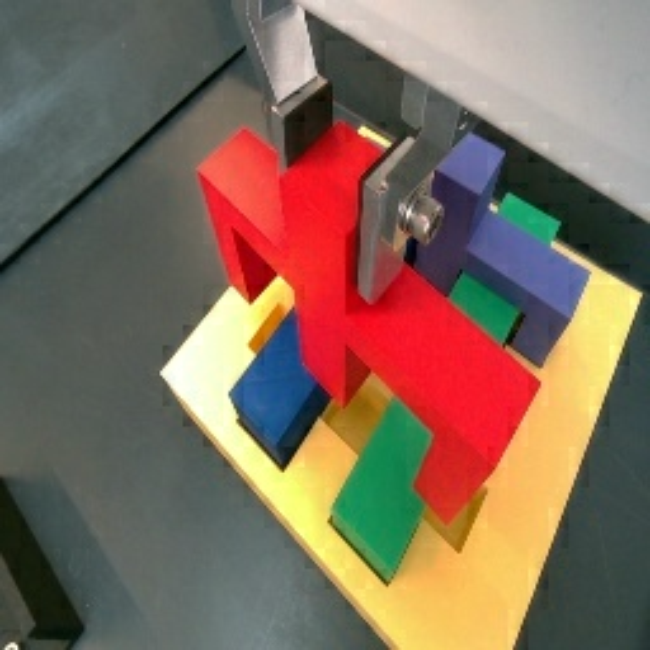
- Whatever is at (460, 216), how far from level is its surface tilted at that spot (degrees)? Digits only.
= 89
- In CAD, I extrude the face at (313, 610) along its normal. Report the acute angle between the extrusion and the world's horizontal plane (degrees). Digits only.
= 90
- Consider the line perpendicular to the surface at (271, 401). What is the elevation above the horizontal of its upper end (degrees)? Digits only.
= 88
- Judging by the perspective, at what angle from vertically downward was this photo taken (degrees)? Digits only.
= 31
